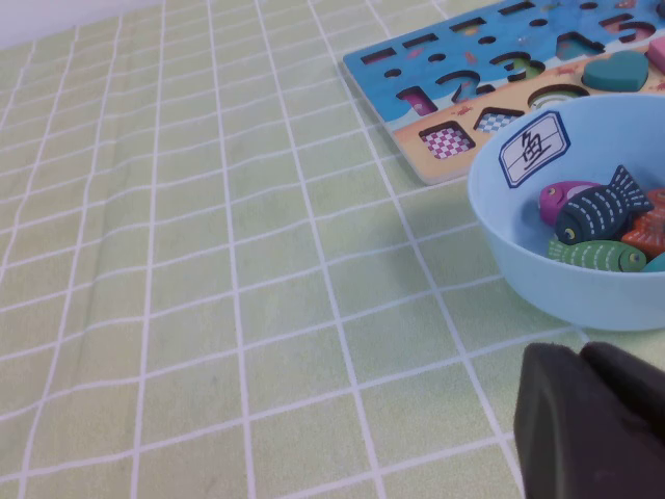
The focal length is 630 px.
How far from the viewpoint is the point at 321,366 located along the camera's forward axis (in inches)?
11.17

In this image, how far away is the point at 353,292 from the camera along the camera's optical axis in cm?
31.3

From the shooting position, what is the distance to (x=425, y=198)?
354mm

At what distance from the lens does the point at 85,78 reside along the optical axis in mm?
610

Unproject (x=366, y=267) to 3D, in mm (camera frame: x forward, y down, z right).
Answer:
(324, 6, 17)

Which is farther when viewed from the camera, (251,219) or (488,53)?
(488,53)

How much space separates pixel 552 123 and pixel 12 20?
2.131ft

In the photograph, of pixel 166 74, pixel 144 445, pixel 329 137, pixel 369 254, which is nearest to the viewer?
pixel 144 445

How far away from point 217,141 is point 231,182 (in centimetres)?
5.9

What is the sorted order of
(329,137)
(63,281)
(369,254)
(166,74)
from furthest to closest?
1. (166,74)
2. (329,137)
3. (63,281)
4. (369,254)

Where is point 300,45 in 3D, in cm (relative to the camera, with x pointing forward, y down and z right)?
(54.8, -18.2, -2.9)

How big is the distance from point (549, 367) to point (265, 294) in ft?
0.770

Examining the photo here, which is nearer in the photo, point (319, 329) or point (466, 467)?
point (466, 467)

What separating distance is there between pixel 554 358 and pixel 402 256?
0.718 ft

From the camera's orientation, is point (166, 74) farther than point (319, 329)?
Yes

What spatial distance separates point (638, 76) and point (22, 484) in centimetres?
38.5

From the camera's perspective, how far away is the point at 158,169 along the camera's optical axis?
1.462 feet

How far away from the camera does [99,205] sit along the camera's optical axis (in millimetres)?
430

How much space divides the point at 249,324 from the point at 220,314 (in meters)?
0.020

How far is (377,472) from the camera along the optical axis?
24.1 cm

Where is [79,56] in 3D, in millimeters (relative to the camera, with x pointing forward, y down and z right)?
(662, -207, -264)

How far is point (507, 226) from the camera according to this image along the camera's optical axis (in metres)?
0.313

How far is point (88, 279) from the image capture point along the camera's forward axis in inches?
14.60
